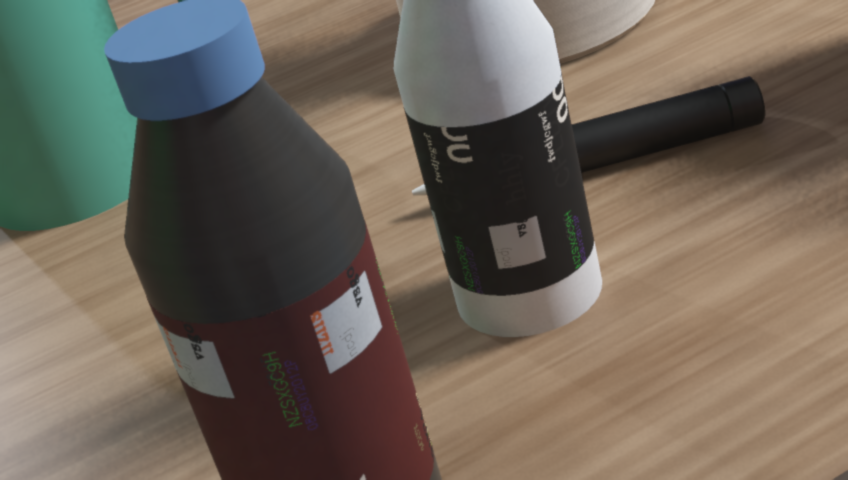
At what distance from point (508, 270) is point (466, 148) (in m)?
0.041

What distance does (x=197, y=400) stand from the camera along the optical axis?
303 mm

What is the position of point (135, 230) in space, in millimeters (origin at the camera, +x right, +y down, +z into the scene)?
(-61, -2, 285)

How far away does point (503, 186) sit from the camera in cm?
36.7

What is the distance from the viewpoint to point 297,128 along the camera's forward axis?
0.284 meters

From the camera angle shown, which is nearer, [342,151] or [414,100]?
[414,100]

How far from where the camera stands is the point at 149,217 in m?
0.279

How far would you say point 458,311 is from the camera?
41.3cm

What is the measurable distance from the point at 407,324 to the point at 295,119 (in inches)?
5.47

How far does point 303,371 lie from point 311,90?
303 mm

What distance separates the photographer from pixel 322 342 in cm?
28.9

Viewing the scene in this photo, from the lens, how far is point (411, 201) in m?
0.477

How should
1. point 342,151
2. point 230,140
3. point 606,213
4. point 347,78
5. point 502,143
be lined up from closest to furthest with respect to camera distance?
point 230,140 < point 502,143 < point 606,213 < point 342,151 < point 347,78

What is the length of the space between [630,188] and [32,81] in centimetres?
22.0

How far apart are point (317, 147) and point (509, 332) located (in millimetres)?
126

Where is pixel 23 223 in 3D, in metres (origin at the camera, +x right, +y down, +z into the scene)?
(-0.156, -0.006, 0.525)

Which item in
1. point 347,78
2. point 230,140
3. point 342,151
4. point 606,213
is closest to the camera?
point 230,140

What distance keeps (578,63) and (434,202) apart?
17.7 cm

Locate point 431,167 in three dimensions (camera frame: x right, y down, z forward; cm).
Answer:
(0.2, -2.0, 37.4)

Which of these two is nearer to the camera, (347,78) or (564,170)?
(564,170)

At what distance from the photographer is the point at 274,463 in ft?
0.992

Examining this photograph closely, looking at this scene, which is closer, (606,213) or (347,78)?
(606,213)

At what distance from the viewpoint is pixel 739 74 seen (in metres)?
0.500
